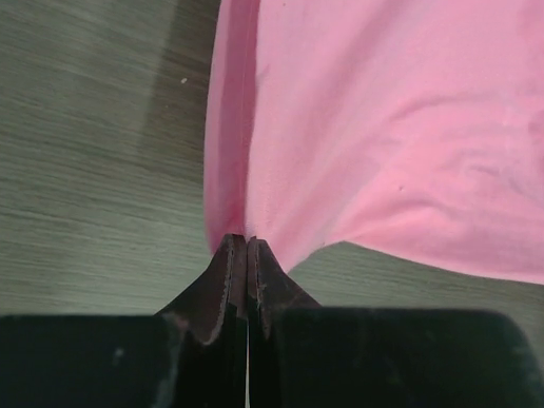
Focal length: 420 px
the spot at [344, 143] vs the spot at [468, 221] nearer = the spot at [344, 143]
which farther the spot at [535, 250] or the spot at [33, 37] = the spot at [535, 250]
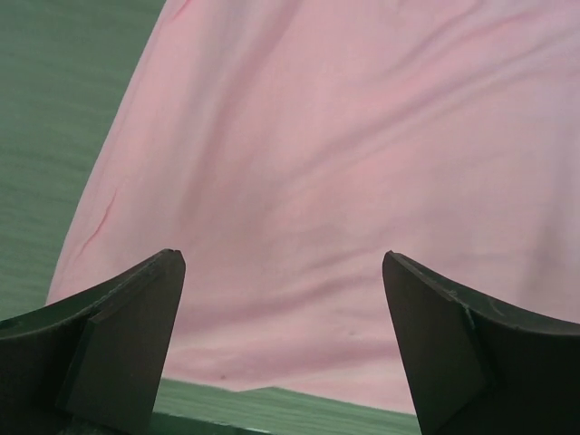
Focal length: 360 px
the spot at [505, 130] vs the spot at [124, 405] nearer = the spot at [124, 405]
